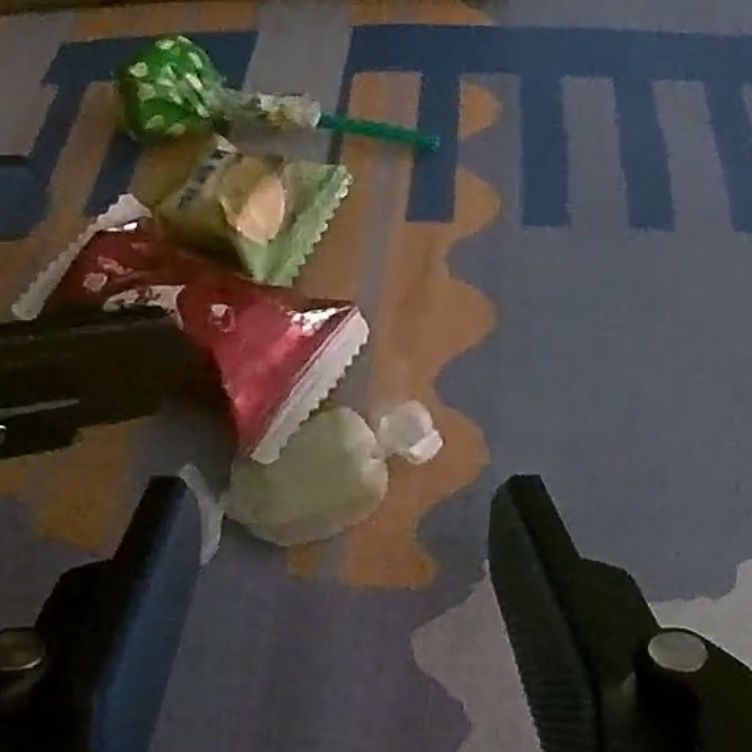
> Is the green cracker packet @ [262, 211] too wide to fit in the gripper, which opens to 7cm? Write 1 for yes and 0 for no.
0
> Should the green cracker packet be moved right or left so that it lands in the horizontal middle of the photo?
right
